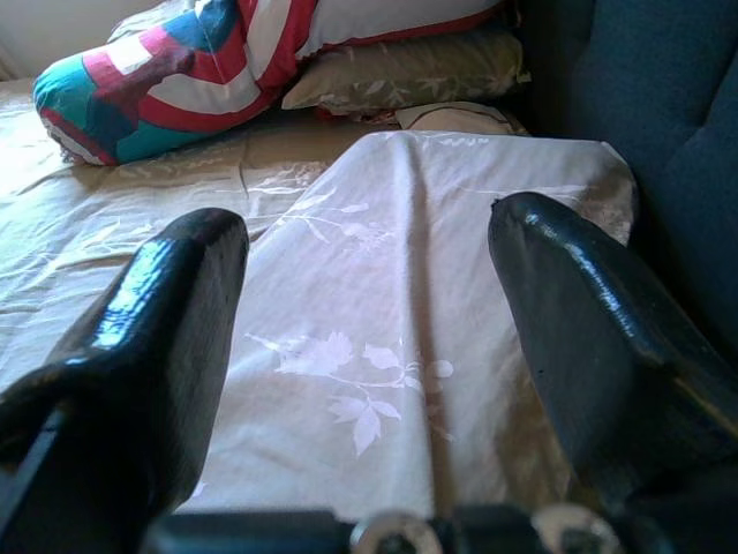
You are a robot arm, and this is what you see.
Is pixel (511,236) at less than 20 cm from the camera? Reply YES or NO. YES
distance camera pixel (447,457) The camera is 28.4 cm from pixel (447,457).
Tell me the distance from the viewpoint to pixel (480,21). That's 77.3 cm.
